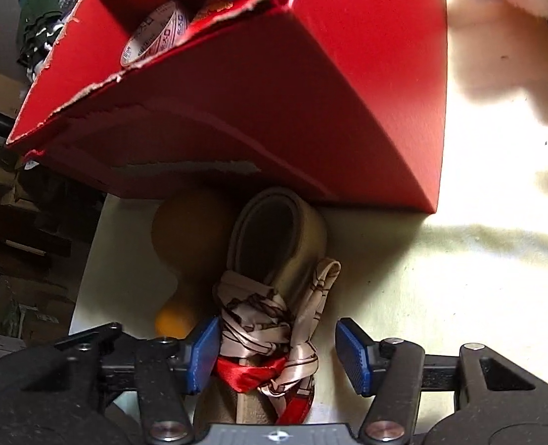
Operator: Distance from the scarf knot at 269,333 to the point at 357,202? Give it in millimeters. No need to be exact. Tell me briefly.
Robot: ~77 millimetres
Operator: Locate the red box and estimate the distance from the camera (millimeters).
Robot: 306,86, 91 millimetres
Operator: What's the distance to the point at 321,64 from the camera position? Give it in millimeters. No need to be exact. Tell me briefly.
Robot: 81 millimetres from the camera.
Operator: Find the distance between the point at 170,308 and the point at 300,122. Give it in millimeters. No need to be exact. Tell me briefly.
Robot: About 134 millimetres, straight-line.
